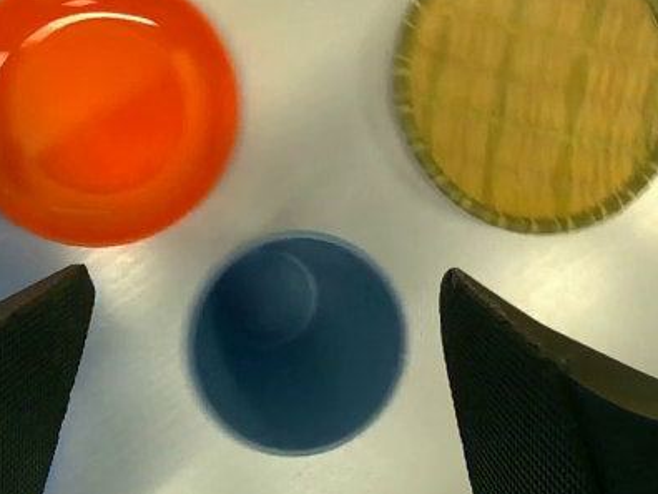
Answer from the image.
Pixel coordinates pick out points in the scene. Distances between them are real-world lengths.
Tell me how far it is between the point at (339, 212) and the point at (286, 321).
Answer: 7.0 centimeters
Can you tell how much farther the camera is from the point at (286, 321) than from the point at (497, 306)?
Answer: 25.6 centimeters
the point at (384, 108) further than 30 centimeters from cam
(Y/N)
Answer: Y
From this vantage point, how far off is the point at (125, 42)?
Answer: 34.5 centimeters
